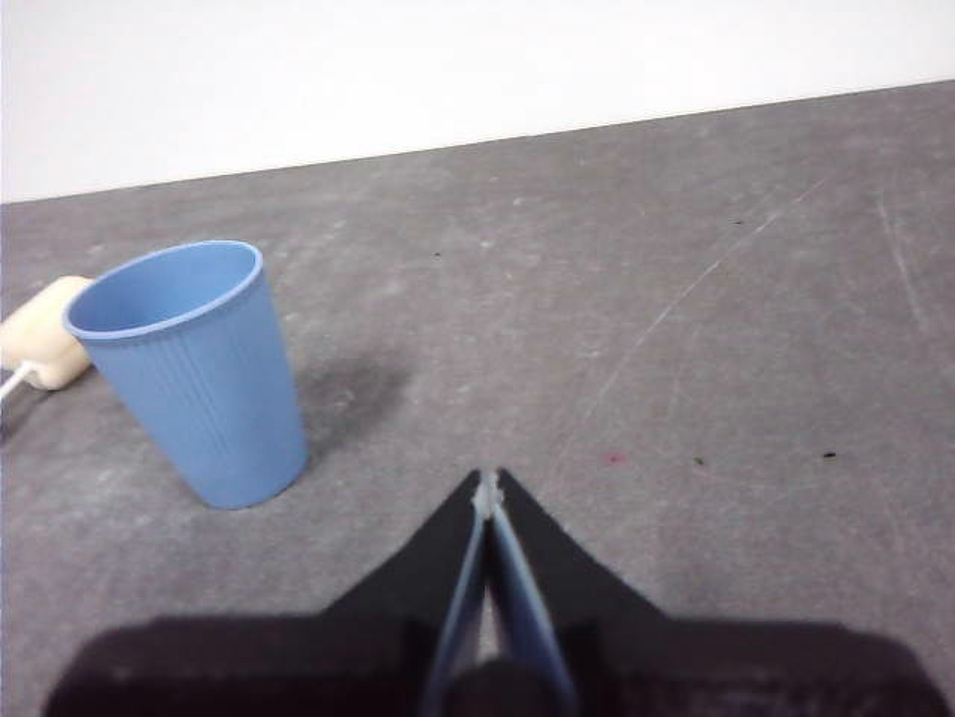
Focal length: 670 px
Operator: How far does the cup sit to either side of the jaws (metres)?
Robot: left 0.12 meters
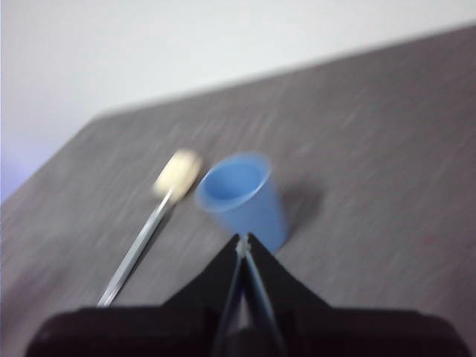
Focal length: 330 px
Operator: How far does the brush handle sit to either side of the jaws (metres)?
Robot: left 0.16 meters
